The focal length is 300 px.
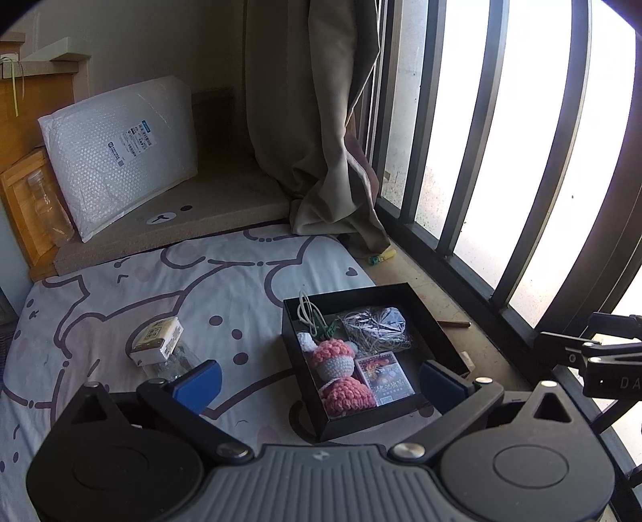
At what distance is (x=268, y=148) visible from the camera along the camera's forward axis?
0.71 m

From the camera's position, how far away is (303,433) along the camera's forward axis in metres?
0.33

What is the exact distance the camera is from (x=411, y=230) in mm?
587

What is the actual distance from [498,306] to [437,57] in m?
0.45

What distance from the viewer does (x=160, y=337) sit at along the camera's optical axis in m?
0.35

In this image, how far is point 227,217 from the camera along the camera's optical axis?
1.935 ft

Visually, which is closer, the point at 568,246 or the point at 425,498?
the point at 425,498

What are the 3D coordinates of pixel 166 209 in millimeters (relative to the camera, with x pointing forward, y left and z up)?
(596, 345, 186)

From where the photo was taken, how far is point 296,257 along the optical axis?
0.57 metres

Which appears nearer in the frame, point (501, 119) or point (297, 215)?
point (501, 119)

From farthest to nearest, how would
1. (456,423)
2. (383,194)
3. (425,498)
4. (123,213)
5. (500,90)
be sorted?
(383,194), (123,213), (500,90), (456,423), (425,498)

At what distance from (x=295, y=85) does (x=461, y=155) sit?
0.37 metres

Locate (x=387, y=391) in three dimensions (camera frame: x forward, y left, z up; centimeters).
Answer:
(35.9, -8.6, -12.6)

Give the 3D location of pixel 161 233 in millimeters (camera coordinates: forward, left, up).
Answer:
(542, 323, 120)

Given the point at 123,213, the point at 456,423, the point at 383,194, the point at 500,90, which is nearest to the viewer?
the point at 456,423

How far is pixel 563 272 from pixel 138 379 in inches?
25.03

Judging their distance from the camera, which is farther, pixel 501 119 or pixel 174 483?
pixel 501 119

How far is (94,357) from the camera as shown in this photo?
0.36 metres

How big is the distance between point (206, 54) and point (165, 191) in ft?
1.82

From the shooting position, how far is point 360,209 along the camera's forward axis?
0.62m

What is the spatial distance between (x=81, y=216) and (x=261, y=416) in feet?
1.85

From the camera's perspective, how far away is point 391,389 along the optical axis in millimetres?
362

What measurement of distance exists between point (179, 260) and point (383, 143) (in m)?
0.50
